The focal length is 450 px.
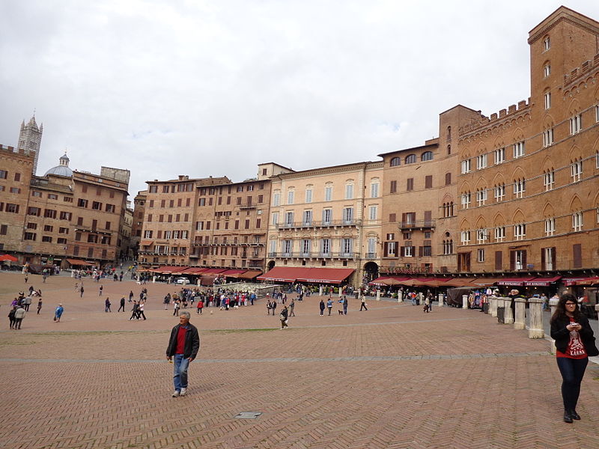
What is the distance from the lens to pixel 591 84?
33594 mm

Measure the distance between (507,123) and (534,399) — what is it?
137 ft

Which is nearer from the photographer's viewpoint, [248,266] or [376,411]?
[376,411]

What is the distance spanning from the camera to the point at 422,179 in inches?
2068

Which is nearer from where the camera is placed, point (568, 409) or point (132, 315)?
point (568, 409)

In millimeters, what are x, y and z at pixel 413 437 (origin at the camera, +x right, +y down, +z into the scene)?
(1519, 2834, 5934)

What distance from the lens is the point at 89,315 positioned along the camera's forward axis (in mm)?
30375

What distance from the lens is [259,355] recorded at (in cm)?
1355

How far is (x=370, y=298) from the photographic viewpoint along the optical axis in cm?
4388

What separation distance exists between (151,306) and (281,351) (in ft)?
88.7

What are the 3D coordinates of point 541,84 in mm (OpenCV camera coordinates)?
(21383, -12393, 39375)

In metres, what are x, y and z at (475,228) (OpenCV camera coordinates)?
(17.91, 0.42, 45.31)

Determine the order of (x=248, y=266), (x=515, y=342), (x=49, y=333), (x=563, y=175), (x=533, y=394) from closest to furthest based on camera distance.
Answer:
1. (x=533, y=394)
2. (x=515, y=342)
3. (x=49, y=333)
4. (x=563, y=175)
5. (x=248, y=266)

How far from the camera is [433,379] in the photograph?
9.21 meters

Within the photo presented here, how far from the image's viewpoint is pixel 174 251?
71938mm

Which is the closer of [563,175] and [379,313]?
[379,313]

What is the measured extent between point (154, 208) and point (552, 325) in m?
74.5

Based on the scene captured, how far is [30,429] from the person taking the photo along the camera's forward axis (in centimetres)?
677

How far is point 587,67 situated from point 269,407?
1487 inches

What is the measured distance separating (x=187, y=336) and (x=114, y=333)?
1456 centimetres

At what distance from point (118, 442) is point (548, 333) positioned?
1413 cm

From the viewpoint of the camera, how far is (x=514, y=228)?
41156 mm

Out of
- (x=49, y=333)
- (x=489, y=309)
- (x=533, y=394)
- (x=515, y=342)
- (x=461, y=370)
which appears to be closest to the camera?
(x=533, y=394)
